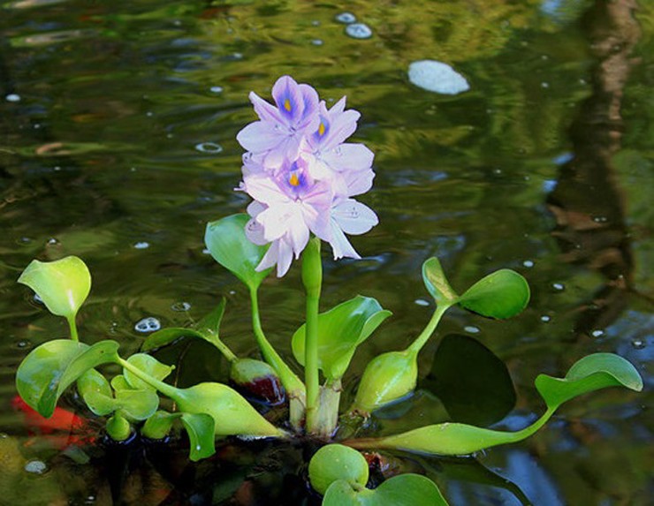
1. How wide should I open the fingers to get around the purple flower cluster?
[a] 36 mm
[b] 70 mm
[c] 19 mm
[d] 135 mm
b
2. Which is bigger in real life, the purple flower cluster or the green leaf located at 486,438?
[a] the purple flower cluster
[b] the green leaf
b
